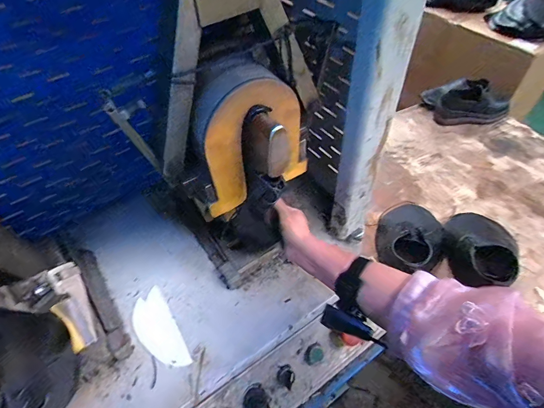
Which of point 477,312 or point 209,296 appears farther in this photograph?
point 209,296

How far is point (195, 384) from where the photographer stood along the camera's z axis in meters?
0.540

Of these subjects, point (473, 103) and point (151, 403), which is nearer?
point (151, 403)

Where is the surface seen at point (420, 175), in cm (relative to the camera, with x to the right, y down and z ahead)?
(46.3, -8.8, 107.8)

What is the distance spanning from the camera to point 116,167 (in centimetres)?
67.7

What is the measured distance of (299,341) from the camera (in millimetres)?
591

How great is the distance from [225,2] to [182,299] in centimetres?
49.0

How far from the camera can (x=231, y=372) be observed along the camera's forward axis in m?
0.553

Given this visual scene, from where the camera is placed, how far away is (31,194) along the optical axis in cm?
62.8

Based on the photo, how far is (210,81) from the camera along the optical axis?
360 mm

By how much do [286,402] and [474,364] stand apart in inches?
13.89

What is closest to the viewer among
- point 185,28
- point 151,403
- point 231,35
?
point 185,28

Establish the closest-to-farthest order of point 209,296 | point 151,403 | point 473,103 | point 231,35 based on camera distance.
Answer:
point 231,35 → point 151,403 → point 209,296 → point 473,103

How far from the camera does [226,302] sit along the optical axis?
2.043ft

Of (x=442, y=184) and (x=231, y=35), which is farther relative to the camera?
(x=442, y=184)

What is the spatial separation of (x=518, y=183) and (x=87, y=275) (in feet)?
3.902

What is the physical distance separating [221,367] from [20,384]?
305 mm

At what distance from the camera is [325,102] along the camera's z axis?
0.634m

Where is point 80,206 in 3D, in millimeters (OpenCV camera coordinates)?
(-372, 4, 670)

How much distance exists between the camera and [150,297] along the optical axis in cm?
62.8

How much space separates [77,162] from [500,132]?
1.319m

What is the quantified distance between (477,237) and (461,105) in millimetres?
612

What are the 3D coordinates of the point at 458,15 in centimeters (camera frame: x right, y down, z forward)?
(81.6, -82.3, 150.8)
